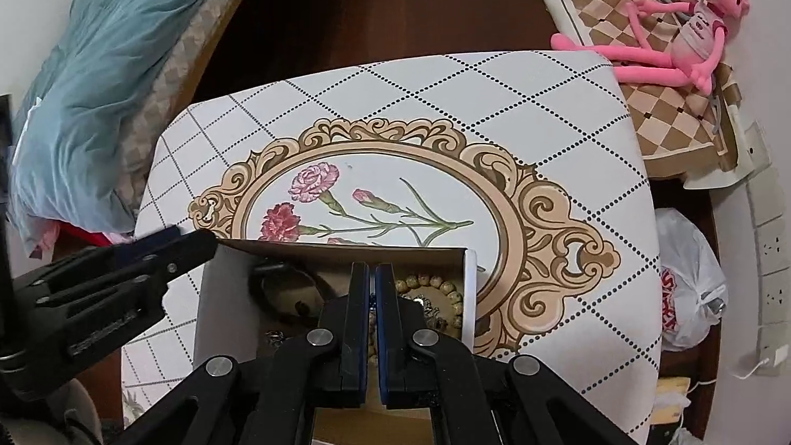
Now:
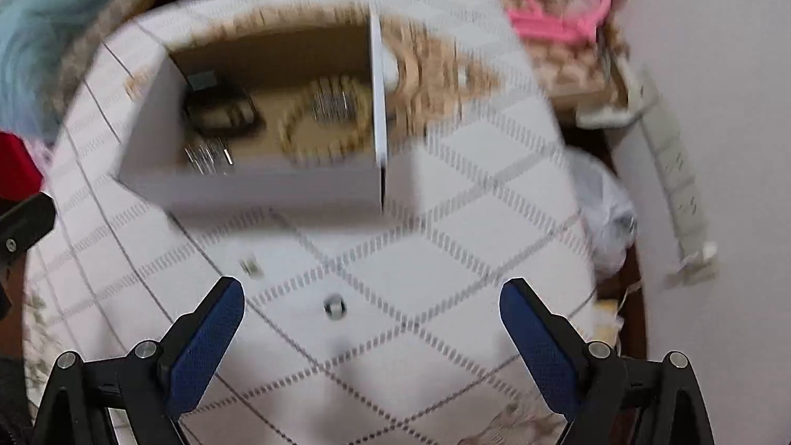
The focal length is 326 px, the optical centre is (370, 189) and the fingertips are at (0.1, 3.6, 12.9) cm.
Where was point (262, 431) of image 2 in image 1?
out of view
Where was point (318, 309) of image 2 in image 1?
out of view
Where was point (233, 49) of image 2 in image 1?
[302, 250]
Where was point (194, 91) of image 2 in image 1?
[262, 273]
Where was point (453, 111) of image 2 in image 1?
[554, 311]
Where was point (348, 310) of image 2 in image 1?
out of view
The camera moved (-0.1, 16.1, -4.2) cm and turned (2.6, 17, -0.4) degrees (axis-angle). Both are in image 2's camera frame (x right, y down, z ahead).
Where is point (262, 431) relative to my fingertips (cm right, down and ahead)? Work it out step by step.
Match in image 1: out of view, so can't triangulate
Estimated depth ≈ 16.6 cm
Right of the camera ≈ -7.3 cm
Down from the camera ≈ 16.3 cm
Offset = (right, down, depth) − fingertips = (-7.3, 16.3, 16.6) − (0.1, 3.6, 12.9) = (-7.4, 12.7, 3.7) cm
If I closed now, would that point be between the fingertips? no
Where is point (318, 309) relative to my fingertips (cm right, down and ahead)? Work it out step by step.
Match in image 1: out of view, so can't triangulate
Estimated depth ≈ 20.2 cm
Right of the camera ≈ -3.4 cm
Down from the camera ≈ 7.8 cm
Offset = (right, down, depth) − fingertips = (-3.4, 7.8, 20.2) − (0.1, 3.6, 12.9) = (-3.5, 4.2, 7.3) cm
If I closed now, would that point be between the fingertips? no
